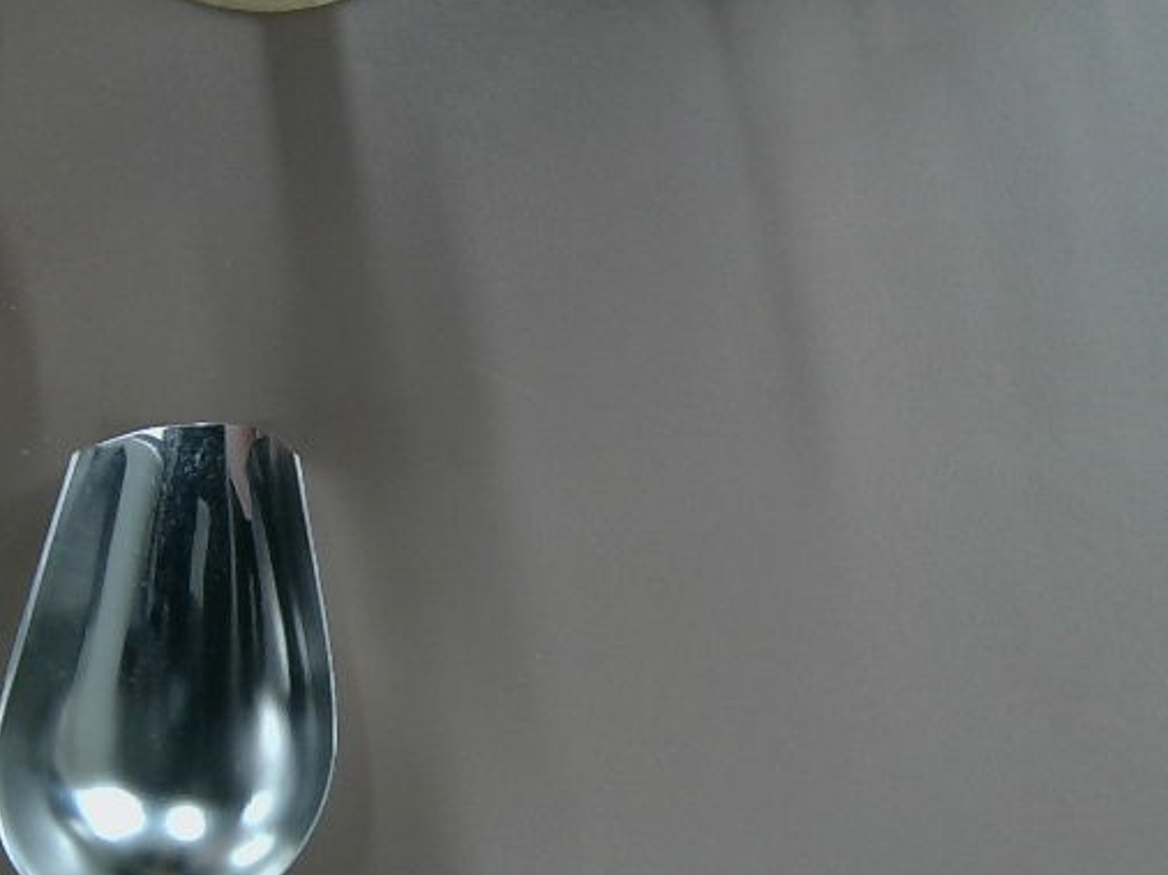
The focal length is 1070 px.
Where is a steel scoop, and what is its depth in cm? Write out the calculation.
Position in the image: (165, 730)
Opposite edges: (2, 695), (331, 769)
Size in pixels = sqrt((331 - 2)^2 + (769 - 695)^2) = 337 px
True size ≈ 9.6 cm
Depth = focal length * true size / size in pixels = 1070 * 9.6 / 337 = 30.5 cm
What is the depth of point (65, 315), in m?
0.34
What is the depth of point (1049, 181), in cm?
33.1
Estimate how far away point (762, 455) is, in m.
0.33
